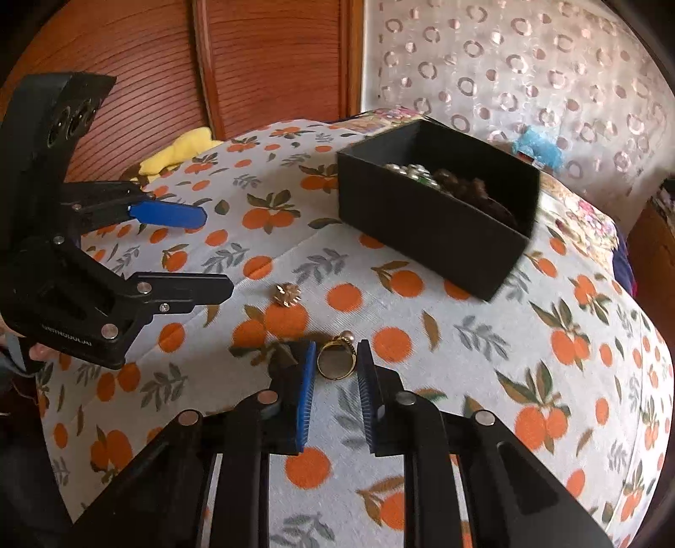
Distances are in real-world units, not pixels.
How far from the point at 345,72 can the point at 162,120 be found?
87.4 cm

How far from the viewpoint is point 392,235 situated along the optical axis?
0.165 metres

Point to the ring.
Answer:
(336, 358)

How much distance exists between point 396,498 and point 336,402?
0.057 metres

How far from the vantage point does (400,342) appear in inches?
5.26

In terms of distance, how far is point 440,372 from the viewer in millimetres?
122

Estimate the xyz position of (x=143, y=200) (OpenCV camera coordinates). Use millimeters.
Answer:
(-135, -59, 138)

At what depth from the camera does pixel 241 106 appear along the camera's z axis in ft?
2.347

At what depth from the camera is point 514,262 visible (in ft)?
0.369

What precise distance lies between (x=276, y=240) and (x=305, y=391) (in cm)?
12.4

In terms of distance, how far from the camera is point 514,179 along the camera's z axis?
173 millimetres

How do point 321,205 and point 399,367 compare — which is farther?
point 321,205

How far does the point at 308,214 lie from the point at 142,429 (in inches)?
7.55

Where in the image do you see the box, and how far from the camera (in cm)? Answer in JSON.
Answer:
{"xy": [435, 228], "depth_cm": 13.8}

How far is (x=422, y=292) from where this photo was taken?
15.2 centimetres

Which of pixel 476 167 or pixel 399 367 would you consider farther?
pixel 476 167

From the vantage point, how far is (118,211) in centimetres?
12.2

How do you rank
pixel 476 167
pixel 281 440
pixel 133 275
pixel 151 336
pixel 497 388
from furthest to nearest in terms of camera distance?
pixel 476 167 → pixel 151 336 → pixel 497 388 → pixel 133 275 → pixel 281 440

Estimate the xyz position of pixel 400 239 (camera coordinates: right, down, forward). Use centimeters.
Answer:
(4.2, -2.9, 16.3)
